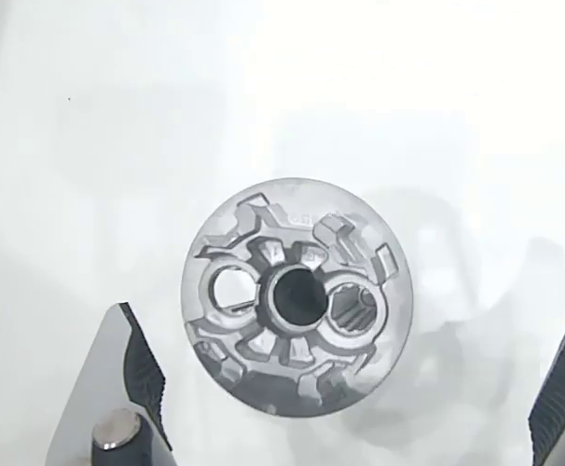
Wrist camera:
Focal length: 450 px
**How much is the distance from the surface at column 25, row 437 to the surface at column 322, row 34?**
204 mm

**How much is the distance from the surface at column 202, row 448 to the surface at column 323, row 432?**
49 mm

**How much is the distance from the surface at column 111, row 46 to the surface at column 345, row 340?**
152 mm

